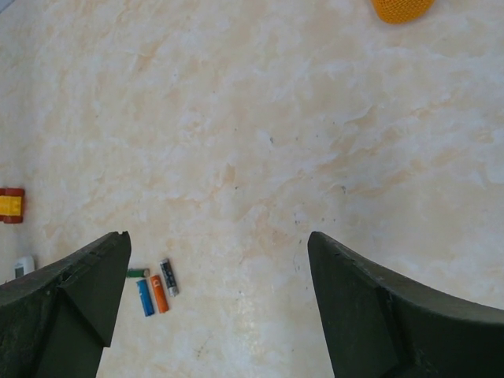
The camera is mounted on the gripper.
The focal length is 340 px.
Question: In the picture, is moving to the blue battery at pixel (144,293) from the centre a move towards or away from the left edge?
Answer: towards

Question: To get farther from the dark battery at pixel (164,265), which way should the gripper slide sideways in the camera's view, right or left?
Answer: right

